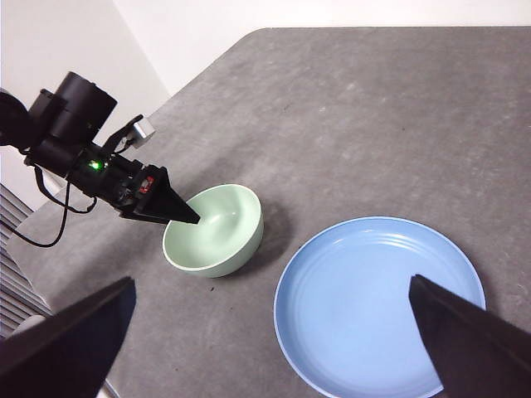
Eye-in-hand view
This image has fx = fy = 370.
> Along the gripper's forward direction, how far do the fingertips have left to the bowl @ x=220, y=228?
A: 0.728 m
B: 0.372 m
B
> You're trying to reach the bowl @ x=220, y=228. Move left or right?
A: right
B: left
B
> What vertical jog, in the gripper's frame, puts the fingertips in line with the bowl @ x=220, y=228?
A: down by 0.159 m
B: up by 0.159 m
A
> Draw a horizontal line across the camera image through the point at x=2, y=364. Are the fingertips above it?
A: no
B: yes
B
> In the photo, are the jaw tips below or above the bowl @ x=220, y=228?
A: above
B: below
B
